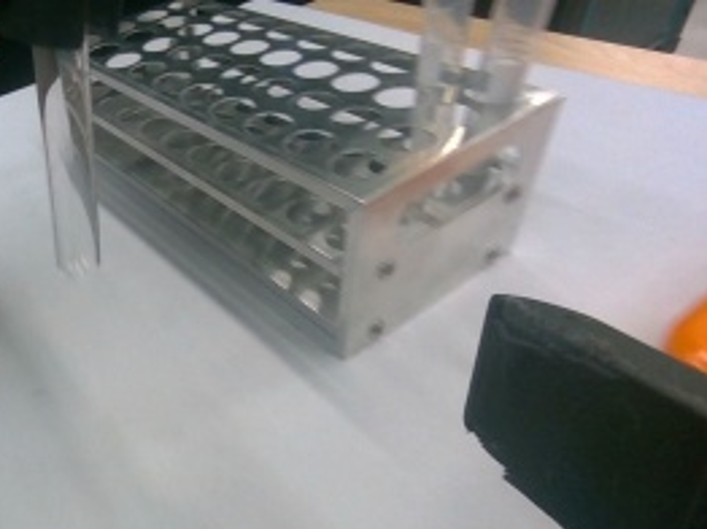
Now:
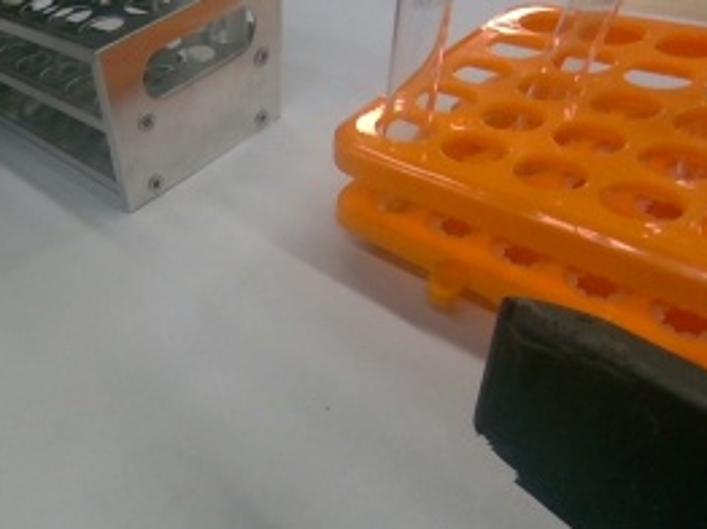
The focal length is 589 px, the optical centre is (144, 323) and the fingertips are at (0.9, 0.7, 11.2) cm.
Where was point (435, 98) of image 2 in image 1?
out of view
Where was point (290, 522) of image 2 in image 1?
out of view
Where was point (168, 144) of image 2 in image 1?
[400, 289]
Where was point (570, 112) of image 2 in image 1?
out of view
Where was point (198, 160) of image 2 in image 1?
[422, 303]
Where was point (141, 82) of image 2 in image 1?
[392, 229]
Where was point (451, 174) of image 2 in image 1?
out of view
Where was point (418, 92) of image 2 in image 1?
out of view
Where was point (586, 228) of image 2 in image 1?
out of view
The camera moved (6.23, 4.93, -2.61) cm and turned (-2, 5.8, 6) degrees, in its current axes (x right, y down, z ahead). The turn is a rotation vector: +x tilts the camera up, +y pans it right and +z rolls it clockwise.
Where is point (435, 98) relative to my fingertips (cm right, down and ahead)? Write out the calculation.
In image 1: out of view, so can't triangulate
Depth by eye ≈ 19.2 cm
Right of the camera = (x - centre x) × depth / focal length = (435 - 144) × 19.2 / 589 = 9.5 cm
Down from the camera = (y - centre y) × depth / focal length = (98 - 323) × 19.2 / 589 = -7.3 cm
From the fingertips = (right, down, depth) - fingertips = (9.5, -7.3, 19.2) - (0.9, 0.7, 11.2) = (8.6, -8.0, 8.0) cm
Between the fingers? no
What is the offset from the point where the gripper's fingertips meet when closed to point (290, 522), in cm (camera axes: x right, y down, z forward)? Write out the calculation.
In image 1: out of view, so can't triangulate
Depth by eye ≈ 16.0 cm
Right of the camera = (x - centre x) × depth / focal length = (290 - 144) × 16.0 / 589 = 4.0 cm
Down from the camera = (y - centre y) × depth / focal length = (522 - 323) × 16.0 / 589 = 5.4 cm
From the fingertips = (right, down, depth) - fingertips = (4.0, 5.4, 16.0) - (0.9, 0.7, 11.2) = (3.1, 4.7, 4.8) cm
Between the fingers? no
